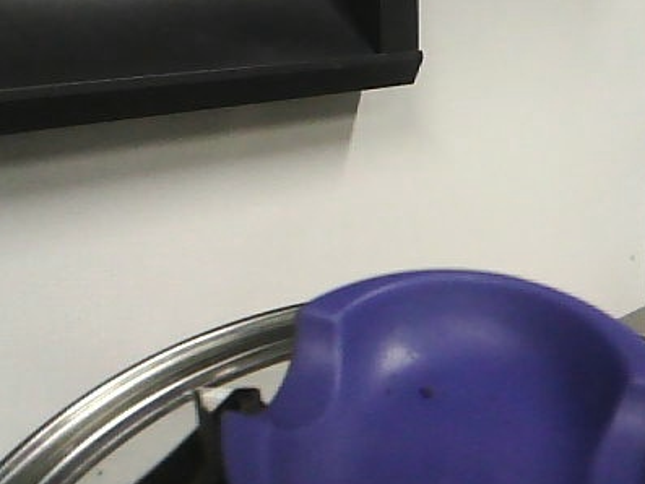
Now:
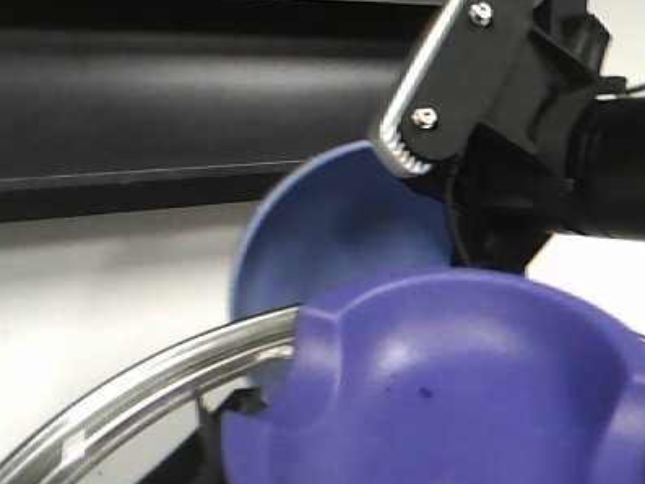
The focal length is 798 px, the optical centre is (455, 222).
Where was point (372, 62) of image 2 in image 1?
out of view
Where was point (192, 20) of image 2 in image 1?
out of view
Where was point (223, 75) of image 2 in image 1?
out of view
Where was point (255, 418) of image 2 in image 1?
on the gripper
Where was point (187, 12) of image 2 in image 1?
out of view
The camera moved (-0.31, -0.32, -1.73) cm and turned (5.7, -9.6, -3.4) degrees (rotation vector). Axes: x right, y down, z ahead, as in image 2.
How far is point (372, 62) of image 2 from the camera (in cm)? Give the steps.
Match in image 1: out of view, so can't triangulate
Depth by eye ≈ 52.8 cm
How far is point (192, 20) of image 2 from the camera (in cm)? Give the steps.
Match in image 1: out of view, so can't triangulate
Depth by eye ≈ 46.4 cm
